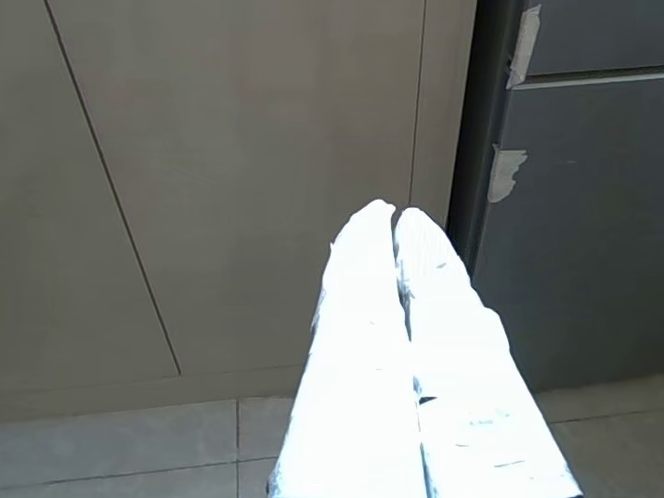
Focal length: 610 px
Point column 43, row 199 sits 94.7cm from the camera.
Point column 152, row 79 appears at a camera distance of 82.7cm.
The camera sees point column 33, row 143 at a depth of 87.4cm.
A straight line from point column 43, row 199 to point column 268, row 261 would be 38.2cm long.
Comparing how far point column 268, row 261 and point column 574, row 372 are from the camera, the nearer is point column 268, row 261.
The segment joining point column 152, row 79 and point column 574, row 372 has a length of 106.4cm.
